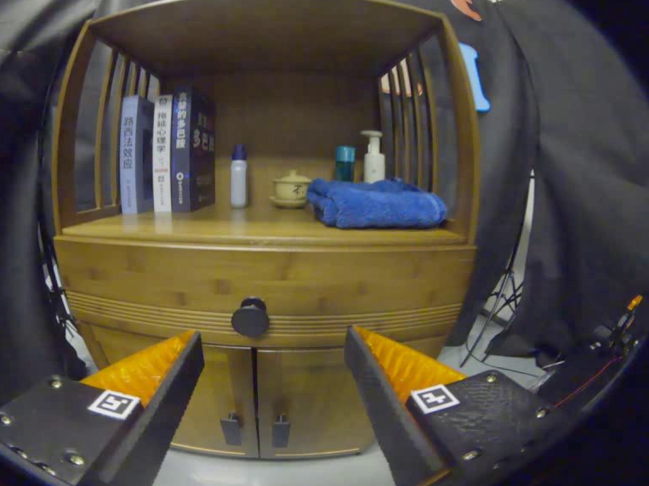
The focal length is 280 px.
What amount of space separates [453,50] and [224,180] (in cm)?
55.2

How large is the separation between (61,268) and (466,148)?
0.552 meters

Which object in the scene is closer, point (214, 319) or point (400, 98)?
point (214, 319)

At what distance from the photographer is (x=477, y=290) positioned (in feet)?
3.241

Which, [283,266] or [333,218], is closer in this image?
[283,266]

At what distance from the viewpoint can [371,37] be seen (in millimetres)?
360

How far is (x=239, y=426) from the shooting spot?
0.362 m

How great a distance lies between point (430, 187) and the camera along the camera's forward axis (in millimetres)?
415

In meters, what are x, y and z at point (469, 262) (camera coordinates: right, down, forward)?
(0.185, 0.029, 0.319)

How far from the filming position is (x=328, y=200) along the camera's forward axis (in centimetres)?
36.2

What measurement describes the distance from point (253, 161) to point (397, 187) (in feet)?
1.091

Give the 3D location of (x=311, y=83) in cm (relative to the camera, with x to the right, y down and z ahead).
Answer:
(-1.4, -43.6, 56.7)

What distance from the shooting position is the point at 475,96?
26.99 inches

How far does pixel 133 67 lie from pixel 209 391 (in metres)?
0.690

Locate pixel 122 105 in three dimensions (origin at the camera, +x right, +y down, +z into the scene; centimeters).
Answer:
(-34.6, -28.2, 33.8)

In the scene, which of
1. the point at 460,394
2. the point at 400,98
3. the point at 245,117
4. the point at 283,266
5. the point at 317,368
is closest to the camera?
the point at 460,394

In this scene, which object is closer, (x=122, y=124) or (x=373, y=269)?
(x=373, y=269)

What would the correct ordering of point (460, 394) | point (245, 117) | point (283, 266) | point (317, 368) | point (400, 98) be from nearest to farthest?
point (460, 394)
point (283, 266)
point (317, 368)
point (400, 98)
point (245, 117)

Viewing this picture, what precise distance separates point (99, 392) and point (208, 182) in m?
0.550

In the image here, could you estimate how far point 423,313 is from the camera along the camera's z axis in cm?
32.9

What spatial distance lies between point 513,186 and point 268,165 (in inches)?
32.89

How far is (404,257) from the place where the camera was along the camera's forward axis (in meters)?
0.299

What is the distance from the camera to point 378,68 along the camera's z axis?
0.512m
